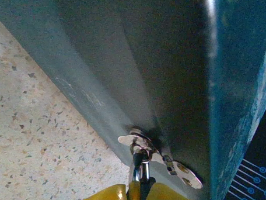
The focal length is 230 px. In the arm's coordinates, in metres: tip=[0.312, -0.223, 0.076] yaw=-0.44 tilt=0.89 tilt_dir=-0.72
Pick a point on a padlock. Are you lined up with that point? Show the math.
Padlock: pixel (140, 172)
Where the gripper would land if lowered straight down: (48, 128)
Offset right in the image ≈ 0.006 m
Offset up in the image ≈ 0.009 m (measured parallel to the ground, though from here the point appears below the landing spot)
Image right, in the arm's axes = (cos(yaw), sin(yaw)) = (cos(-0.44), sin(-0.44)) = (0.905, -0.426)
Image up, in the arm's axes = (-sin(yaw), cos(yaw)) = (0.426, 0.905)
Move = offset right * image right + offset up * image up = 0.006 * (0.905, -0.426) + 0.009 * (0.426, 0.905) = (0.009, 0.006) m
New position = tip + move = (0.312, -0.223) + (0.009, 0.006) = (0.321, -0.217) m
Distance to move = sqrt(0.009^2 + 0.006^2) = 0.011 m
Lined up (within 0.02 m)? 0.011 < 0.02, so yes
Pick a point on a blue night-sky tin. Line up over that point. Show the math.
Blue night-sky tin: pixel (179, 61)
Where the gripper would land if lowered straight down: (48, 128)
Offset right in the image ≈ -0.001 m
Offset up in the image ≈ 0.065 m
Image right, in the arm's axes = (cos(yaw), sin(yaw)) = (cos(-0.44), sin(-0.44)) = (0.905, -0.426)
Image up, in the arm's axes = (-sin(yaw), cos(yaw)) = (0.426, 0.905)
Move = offset right * image right + offset up * image up = -0.001 * (0.905, -0.426) + 0.065 * (0.426, 0.905) = (0.027, 0.059) m
New position = tip + move = (0.312, -0.223) + (0.027, 0.059) = (0.339, -0.164) m
Distance to move = sqrt(0.027^2 + 0.059^2) = 0.065 m
Lined up before moving (within 0.02 m)? 0.065 >= 0.02, so no
